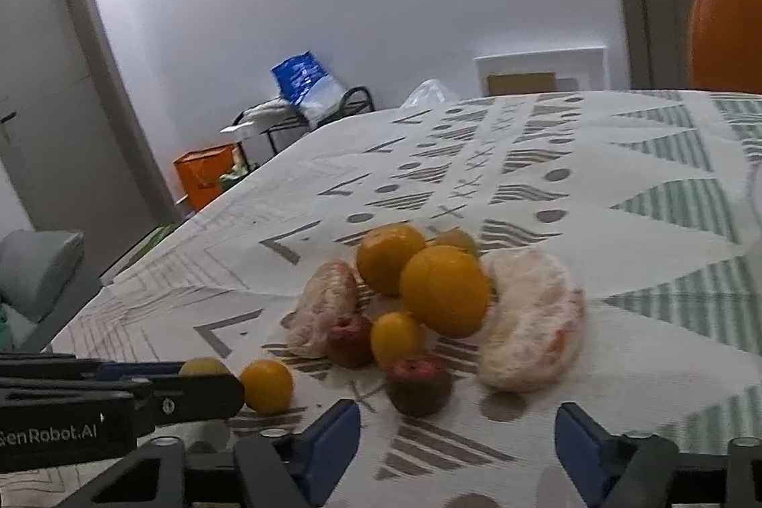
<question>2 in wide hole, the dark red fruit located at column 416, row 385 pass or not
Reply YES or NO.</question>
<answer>YES</answer>
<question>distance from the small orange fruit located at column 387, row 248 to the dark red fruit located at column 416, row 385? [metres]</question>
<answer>~0.09 m</answer>
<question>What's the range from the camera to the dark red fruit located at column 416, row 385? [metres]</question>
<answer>~0.19 m</answer>
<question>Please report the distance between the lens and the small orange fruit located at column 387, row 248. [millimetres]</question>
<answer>~253 mm</answer>
